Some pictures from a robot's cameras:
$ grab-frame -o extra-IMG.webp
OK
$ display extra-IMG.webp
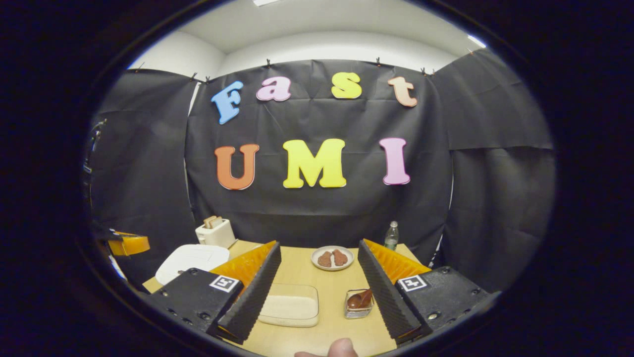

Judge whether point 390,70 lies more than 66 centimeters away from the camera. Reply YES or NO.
YES

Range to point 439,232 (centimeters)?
~83.2 centimeters

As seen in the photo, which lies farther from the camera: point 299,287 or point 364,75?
point 364,75

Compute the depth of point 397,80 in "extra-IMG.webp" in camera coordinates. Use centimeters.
~88.8 centimeters

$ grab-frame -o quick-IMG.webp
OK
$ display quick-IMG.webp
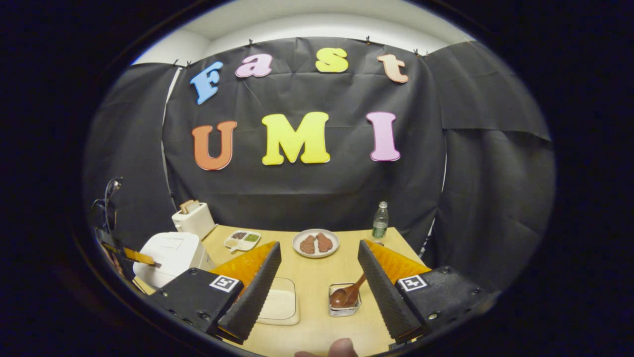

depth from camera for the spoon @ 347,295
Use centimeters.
~27.8 centimeters

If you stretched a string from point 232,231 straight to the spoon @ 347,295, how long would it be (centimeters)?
~68.4 centimeters

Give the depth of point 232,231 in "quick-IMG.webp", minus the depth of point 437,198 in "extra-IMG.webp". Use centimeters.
-11.5 centimeters

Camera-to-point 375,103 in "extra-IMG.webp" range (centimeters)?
~89.8 centimeters

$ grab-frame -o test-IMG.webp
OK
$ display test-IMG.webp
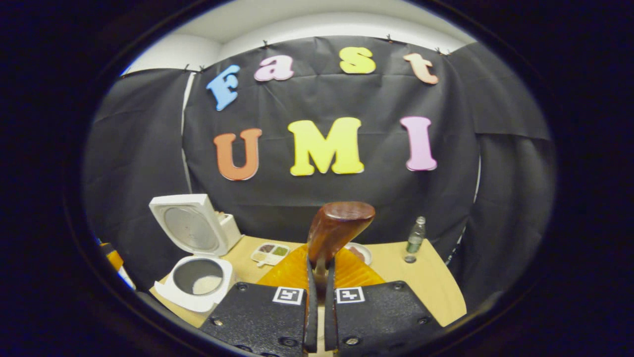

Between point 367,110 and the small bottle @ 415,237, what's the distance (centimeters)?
~69.1 centimeters

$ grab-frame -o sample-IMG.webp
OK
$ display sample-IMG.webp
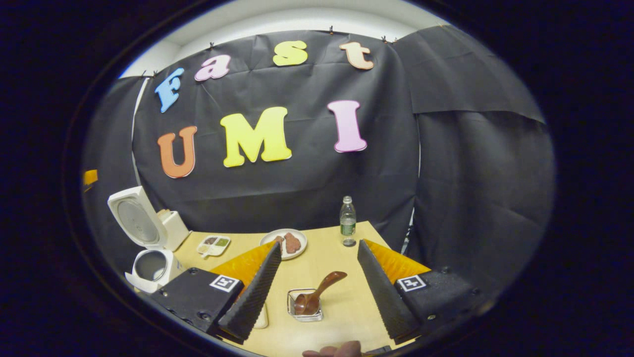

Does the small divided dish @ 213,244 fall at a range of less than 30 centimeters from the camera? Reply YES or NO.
NO

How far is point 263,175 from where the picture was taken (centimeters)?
~75.6 centimeters

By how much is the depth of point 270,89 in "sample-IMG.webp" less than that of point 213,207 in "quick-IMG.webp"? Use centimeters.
10.4 centimeters

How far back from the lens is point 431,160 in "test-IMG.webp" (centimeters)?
~67.1 centimeters

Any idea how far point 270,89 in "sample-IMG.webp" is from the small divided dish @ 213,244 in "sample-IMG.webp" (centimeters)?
~92.5 centimeters

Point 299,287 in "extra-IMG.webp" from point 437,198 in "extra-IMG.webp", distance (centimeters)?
~98.7 centimeters

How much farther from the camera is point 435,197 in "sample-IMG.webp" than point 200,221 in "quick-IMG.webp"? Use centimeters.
12.1 centimeters

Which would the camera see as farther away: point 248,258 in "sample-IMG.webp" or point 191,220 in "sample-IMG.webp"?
point 191,220 in "sample-IMG.webp"

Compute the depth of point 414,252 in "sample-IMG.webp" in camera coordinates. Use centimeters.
~88.4 centimeters

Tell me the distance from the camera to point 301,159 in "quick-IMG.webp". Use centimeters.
~81.2 centimeters

